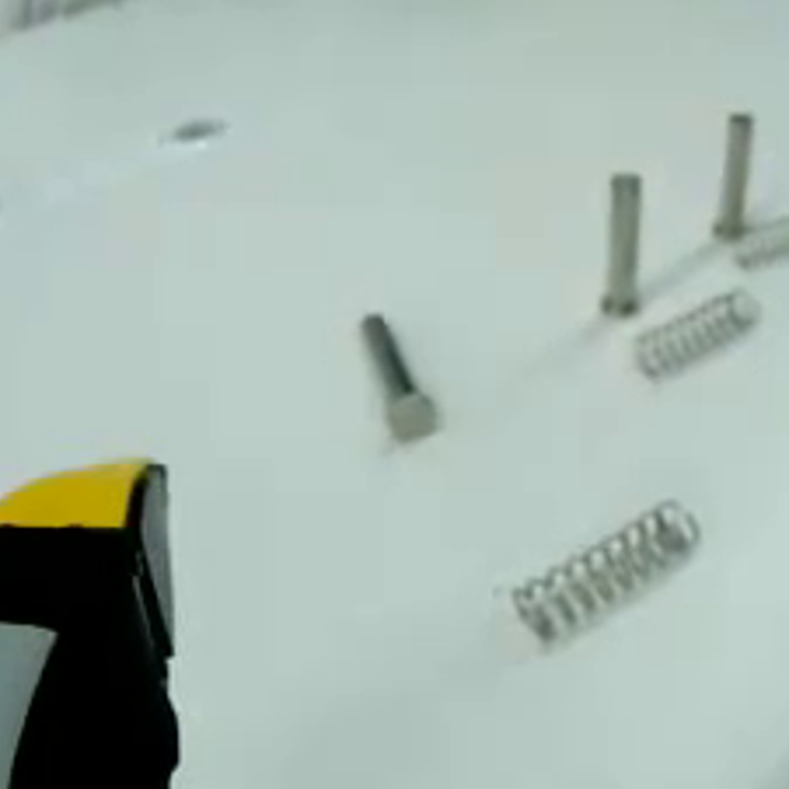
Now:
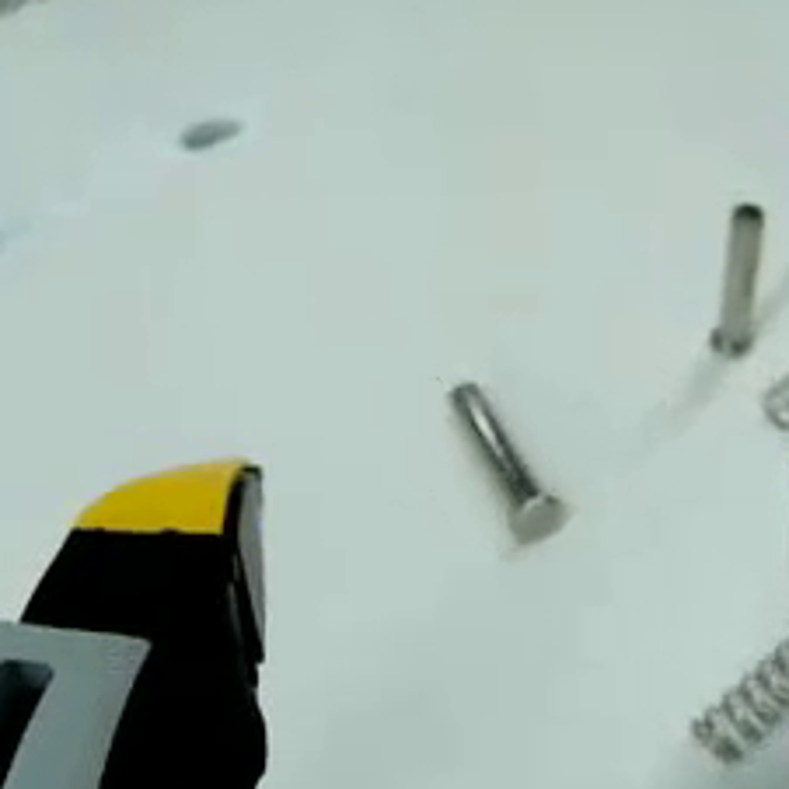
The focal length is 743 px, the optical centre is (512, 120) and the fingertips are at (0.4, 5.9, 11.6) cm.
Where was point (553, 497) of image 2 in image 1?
[431, 402]
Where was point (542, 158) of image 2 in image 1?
[481, 160]
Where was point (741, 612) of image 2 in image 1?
[584, 511]
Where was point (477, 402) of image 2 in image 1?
[381, 331]
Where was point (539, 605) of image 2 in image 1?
[406, 489]
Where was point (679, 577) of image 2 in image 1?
[532, 478]
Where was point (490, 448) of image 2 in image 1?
[385, 368]
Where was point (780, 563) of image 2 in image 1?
[677, 495]
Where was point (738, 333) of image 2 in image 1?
[624, 297]
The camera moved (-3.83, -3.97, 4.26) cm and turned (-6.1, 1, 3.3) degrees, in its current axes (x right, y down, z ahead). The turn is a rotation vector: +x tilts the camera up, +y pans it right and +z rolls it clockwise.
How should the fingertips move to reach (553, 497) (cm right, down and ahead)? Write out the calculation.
Same point in image 1: (431, 402)
Lens distortion: too large to triangulate
Estimated depth ~ 18.7 cm
Right of the camera ~ 1.1 cm
Down from the camera ~ 10.5 cm
Offset = (right, down, depth) - fingertips = (1.1, 10.5, 18.7) - (0.4, 5.9, 11.6) = (0.7, 4.6, 7.1) cm
Would closing now pinch that exact spot? no
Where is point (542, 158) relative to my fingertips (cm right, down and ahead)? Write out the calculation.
Same point in image 1: (481, 160)
Lens distortion: small
Corrected for the turn = (481, 160) rotated by (6.1, -1, -3.3) degrees = (468, 83)
Parallax in y = 83 - 158 = -75 px
Pixels from centre = 83 - 120 = -37 px
Depth = (focal length * move down - pixels from centre * move ahead) / parallax = (743 * (-3.97) - (-37) * 4.26) / (-75) = (-2949.71 - (-157.62)) / (-75) = -2792.09 / (-75) = 37.2 cm
Right of the camera = (x - centre x) * depth / focal length = (542 - 512) * 37.2 / 743 = 1.5 cm
Down from the camera = (y - centre y) * depth / focal length = (158 - 120) * 37.2 / 743 = 1.9 cm
Offset = (right, down, depth) - fingertips = (1.5, 1.9, 37.2) - (0.4, 5.9, 11.6) = (1.1, -4.0, 25.6) cm
Would closing now pinch that exact spot? no
